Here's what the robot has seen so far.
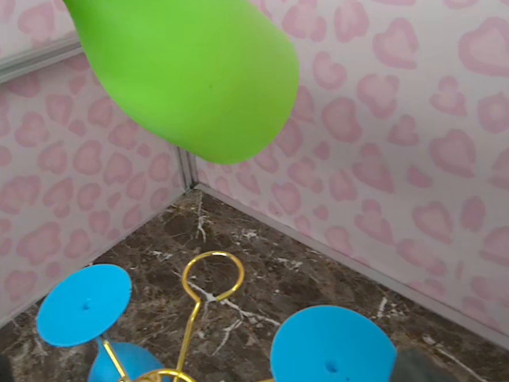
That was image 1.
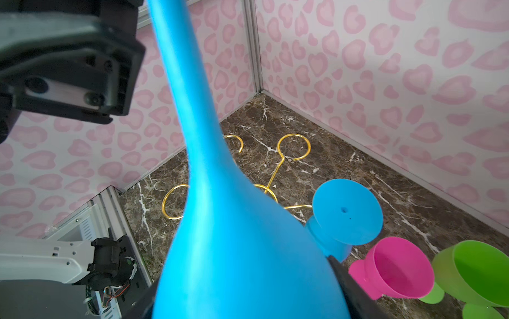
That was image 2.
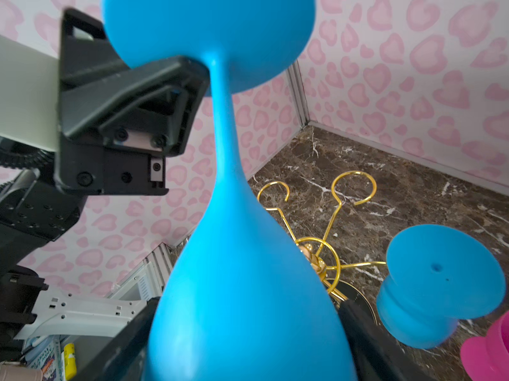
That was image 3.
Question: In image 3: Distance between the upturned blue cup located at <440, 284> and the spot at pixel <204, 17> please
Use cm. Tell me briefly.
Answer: Roughly 24.0 centimetres.

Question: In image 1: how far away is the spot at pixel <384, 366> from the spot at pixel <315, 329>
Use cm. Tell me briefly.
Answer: Approximately 4.3 centimetres.

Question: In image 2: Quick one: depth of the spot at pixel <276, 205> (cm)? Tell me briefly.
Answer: Approximately 7.3 centimetres.

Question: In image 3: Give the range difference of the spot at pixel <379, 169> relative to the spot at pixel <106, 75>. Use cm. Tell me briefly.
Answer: Looks like 52.3 centimetres.

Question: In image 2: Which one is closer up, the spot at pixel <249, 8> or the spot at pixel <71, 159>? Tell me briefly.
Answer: Looks like the spot at pixel <71, 159>.

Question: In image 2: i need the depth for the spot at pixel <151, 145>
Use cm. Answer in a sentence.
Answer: Its depth is about 71.5 centimetres.

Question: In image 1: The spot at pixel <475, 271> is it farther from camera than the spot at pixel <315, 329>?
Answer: Yes.

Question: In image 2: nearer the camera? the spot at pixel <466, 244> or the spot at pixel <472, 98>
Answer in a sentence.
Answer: It's the spot at pixel <466, 244>.

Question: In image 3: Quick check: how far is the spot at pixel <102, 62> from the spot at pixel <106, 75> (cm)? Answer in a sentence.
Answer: My estimate is 0.5 centimetres.

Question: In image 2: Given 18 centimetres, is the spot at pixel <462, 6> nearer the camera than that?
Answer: No.

